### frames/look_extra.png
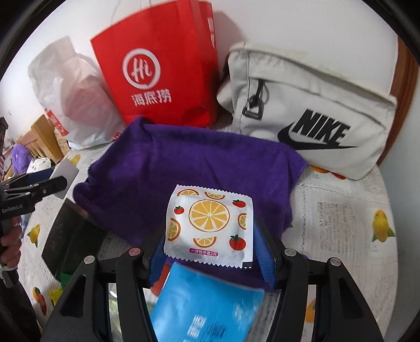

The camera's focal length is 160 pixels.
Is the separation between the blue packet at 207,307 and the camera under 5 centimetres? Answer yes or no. No.
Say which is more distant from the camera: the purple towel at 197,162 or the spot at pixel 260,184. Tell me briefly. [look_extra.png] The purple towel at 197,162, by depth.
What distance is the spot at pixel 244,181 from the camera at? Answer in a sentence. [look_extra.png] That's 23.6 centimetres.
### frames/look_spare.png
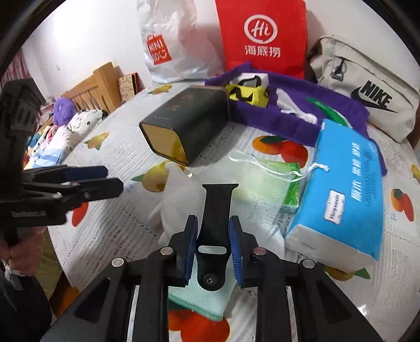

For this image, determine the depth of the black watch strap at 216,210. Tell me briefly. Somewhere near 12.9 centimetres.
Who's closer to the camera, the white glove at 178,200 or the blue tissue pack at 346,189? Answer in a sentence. The blue tissue pack is the nearer one.
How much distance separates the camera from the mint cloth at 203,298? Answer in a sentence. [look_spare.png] Its depth is about 10.8 centimetres.
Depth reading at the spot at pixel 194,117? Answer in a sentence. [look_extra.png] It's about 29.9 centimetres away.
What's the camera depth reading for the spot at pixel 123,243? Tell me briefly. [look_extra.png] Estimated at 19.8 centimetres.
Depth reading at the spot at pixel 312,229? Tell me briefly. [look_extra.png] Approximately 18.5 centimetres.
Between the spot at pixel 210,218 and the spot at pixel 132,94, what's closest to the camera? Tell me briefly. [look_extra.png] Going with the spot at pixel 210,218.
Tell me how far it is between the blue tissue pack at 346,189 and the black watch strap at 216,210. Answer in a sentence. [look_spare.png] It comes to 11.1 centimetres.
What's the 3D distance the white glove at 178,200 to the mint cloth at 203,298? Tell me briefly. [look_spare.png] Straight line: 9.0 centimetres.
